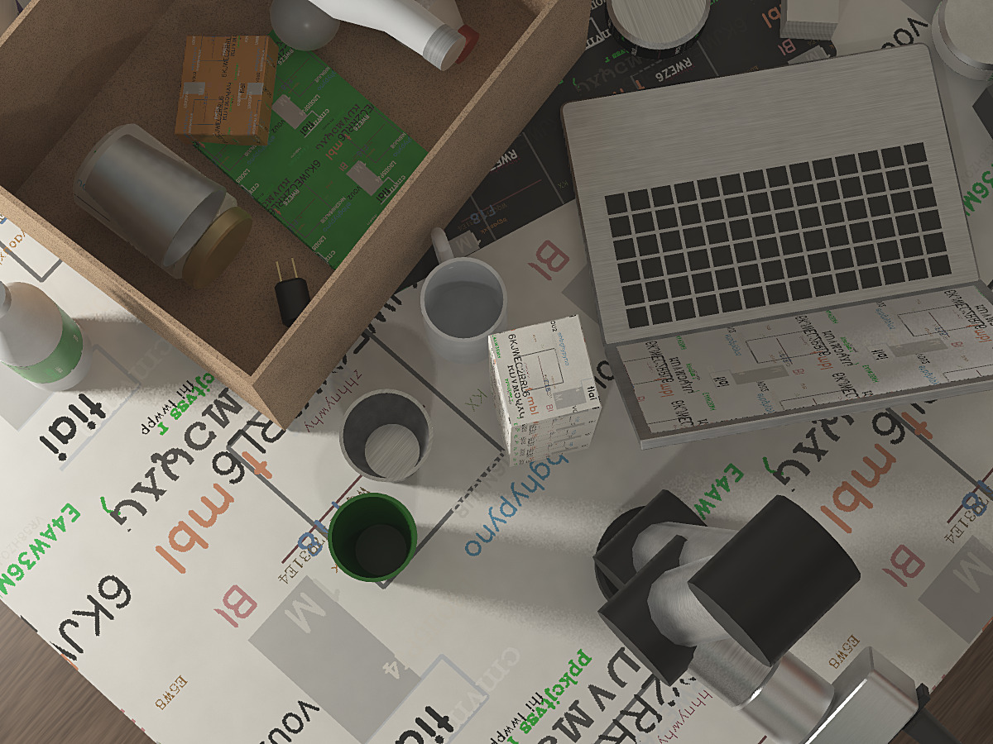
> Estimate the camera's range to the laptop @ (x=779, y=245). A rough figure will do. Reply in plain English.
The camera is 1.6 m from the laptop @ (x=779, y=245).
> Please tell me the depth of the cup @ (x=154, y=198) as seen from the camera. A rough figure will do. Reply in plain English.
Around 1.5 m.
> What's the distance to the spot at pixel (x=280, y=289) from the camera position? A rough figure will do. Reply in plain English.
Around 1.6 m.
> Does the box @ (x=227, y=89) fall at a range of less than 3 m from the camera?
Yes.
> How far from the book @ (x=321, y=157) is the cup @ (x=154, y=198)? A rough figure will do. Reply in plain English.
Straight line: 0.2 m.
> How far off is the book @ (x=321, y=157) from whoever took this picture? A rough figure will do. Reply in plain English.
Close to 1.6 m.
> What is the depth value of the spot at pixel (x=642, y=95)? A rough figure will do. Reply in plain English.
I'd estimate 1.7 m.
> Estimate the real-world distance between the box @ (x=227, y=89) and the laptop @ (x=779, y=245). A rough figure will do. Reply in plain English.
approx 0.5 m
